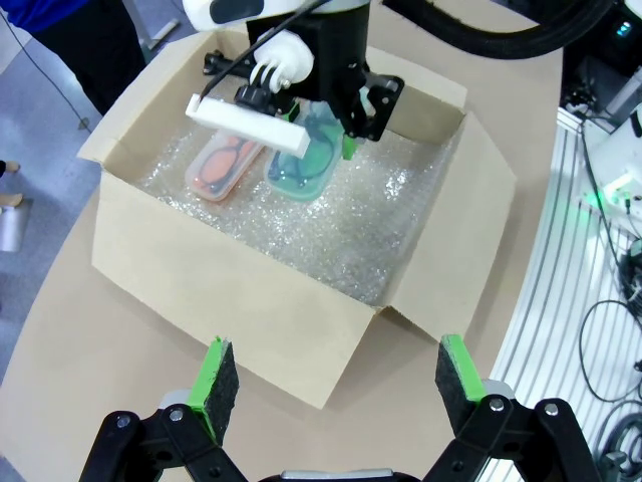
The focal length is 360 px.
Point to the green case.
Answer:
[306, 166]

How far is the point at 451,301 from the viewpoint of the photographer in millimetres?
349

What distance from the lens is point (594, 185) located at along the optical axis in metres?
0.622

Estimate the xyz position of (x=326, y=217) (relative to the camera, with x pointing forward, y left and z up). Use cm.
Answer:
(43.6, -0.7, 3.5)

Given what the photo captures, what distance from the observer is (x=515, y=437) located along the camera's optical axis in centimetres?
8.8

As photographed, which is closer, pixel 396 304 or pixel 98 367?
pixel 396 304

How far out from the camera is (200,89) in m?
0.469

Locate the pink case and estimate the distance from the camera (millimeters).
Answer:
[223,162], 435 millimeters

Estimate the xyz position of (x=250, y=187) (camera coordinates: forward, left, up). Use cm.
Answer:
(45.1, 8.9, 7.5)

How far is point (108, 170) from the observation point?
1.253 ft

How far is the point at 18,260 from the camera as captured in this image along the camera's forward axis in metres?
1.382

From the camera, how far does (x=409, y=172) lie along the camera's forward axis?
45.5 centimetres

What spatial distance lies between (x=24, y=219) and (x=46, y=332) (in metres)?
1.592

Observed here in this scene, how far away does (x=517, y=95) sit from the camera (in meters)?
0.515

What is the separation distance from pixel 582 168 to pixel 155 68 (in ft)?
2.785

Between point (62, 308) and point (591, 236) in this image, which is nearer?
point (62, 308)

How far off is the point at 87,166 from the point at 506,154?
5.913 ft

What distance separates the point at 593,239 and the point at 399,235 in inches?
19.57

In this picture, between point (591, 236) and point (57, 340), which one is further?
point (591, 236)
